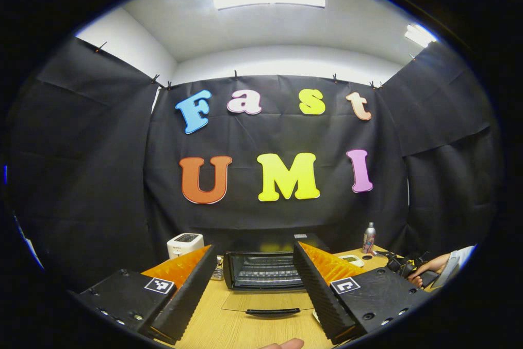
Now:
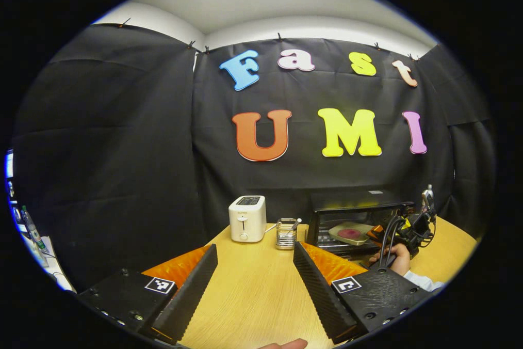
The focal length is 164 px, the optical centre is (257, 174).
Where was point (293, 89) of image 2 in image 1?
[237, 134]
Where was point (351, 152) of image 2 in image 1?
[287, 196]
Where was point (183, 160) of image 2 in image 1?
[135, 197]
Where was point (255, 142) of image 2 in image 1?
[197, 186]
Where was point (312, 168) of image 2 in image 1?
[249, 211]
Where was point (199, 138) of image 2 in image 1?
[150, 178]
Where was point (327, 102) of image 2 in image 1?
[268, 147]
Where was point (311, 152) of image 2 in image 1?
[248, 197]
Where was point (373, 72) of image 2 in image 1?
[321, 110]
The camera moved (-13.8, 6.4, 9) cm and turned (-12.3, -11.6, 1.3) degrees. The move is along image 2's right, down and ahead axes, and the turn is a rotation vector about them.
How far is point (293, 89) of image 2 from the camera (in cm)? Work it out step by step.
Same point in image 1: (237, 134)
Lens distortion: too large to triangulate
Depth by eye ≈ 77.1 cm
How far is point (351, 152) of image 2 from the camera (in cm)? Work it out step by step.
Same point in image 1: (287, 196)
Lens distortion: too large to triangulate
Depth by eye ≈ 70.4 cm
